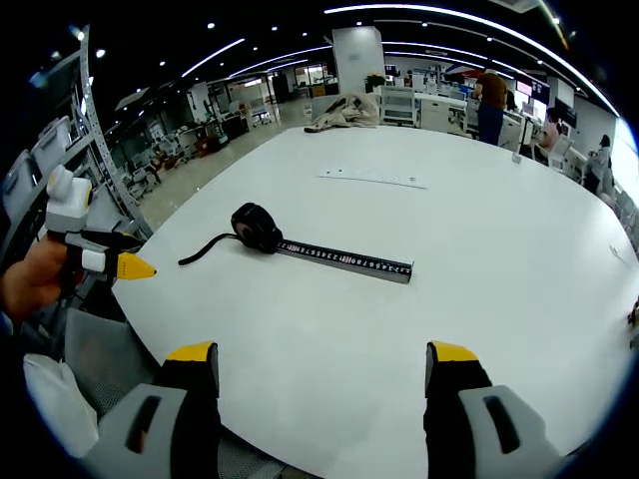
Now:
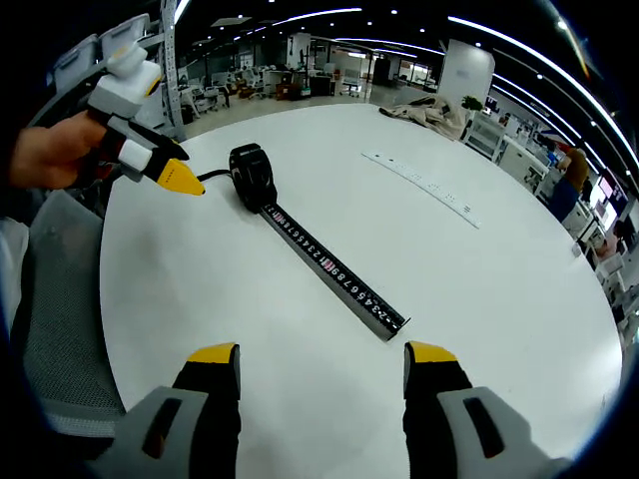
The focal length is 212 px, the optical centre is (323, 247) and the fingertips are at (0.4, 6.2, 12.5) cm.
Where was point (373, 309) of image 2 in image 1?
[389, 269]
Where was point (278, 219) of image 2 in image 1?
[293, 249]
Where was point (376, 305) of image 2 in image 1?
[390, 266]
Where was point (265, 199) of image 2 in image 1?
[275, 239]
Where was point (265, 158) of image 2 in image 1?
[263, 210]
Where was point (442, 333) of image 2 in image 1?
[445, 274]
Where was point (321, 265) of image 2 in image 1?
[343, 262]
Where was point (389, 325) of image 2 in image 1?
[404, 272]
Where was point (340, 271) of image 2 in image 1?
[357, 259]
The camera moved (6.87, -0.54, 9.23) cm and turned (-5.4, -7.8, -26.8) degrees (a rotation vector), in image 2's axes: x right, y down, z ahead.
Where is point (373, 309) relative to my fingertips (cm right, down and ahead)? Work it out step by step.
Same point in image 1: (389, 269)
Lens distortion: small
With the camera's turn undone = (389, 269) rotated by (5.4, 7.8, 26.8) degrees = (407, 285)
Parallax in x = 407 − 373 = 34 px
Pixels from centre = 407 − 323 = 84 px
Depth = (focal length × move right − pixels from centre × move ahead) / parallax = (212 × 6.87 − 84 × 9.23) / 34 = (1456.44 − 775.32) / 34 = 681.12 / 34 = 20.0 cm
Right of the camera ≈ 5.1 cm
Down from the camera ≈ 6.3 cm
From the fingertips = (right, down, depth) − fingertips = (5.1, 6.3, 20.0) − (0.4, 6.2, 12.5) = (4.7, 0.1, 7.5) cm
Would the fingertips close on that exact spot? no
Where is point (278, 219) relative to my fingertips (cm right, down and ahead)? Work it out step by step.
Same point in image 1: (293, 249)
Lens distortion: small
With the camera's turn undone = (293, 249) rotated by (5.4, 7.8, 26.8) degrees = (328, 223)
Parallax in x = 328 − 278 = 50 px
Pixels from centre = 328 − 323 = 5 px
Depth = (focal length × move right − pixels from centre × move ahead) / parallax = (212 × 6.87 − 5 × 9.23) / 50 = (1456.44 − 46.15) / 50 = 1410.29 / 50 = 28.2 cm
Right of the camera ≈ -6.2 cm
Down from the camera ≈ -3.8 cm
From the fingertips = (right, down, depth) − fingertips = (-6.2, -3.8, 28.2) − (0.4, 6.2, 12.5) = (-6.6, -10.0, 15.7) cm
Would the fingertips close on that exact spot? no
